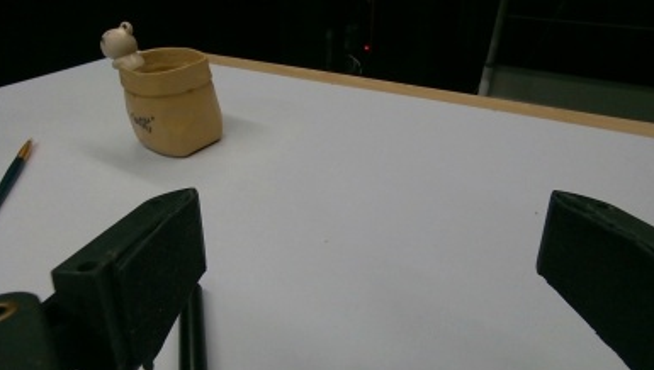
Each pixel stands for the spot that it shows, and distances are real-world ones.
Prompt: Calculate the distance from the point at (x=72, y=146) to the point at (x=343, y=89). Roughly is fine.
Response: 30cm

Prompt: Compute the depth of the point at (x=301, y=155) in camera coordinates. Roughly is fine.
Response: 33cm

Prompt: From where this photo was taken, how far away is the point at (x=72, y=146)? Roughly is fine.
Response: 36cm

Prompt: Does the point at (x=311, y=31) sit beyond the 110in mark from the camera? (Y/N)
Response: N

